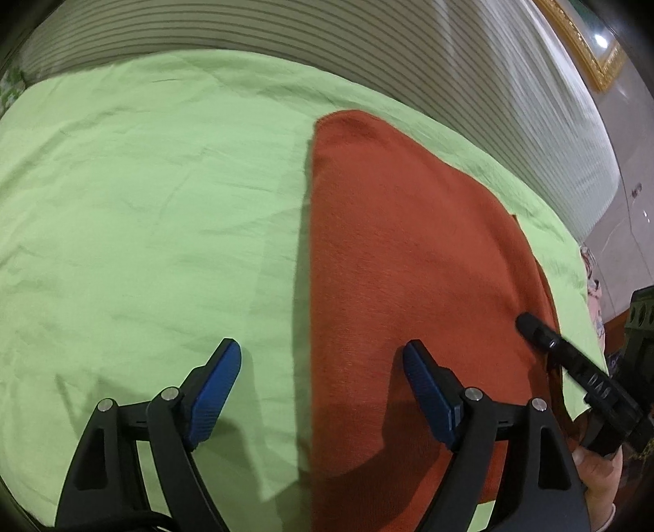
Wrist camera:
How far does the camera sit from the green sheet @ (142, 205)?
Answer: About 12.4 centimetres
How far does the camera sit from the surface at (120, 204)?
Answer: About 11.8 centimetres
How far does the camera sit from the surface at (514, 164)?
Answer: About 29.6 centimetres
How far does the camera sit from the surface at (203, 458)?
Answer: About 9.2 centimetres
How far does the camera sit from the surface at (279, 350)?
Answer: About 12.8 centimetres
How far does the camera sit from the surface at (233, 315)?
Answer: About 12.7 centimetres
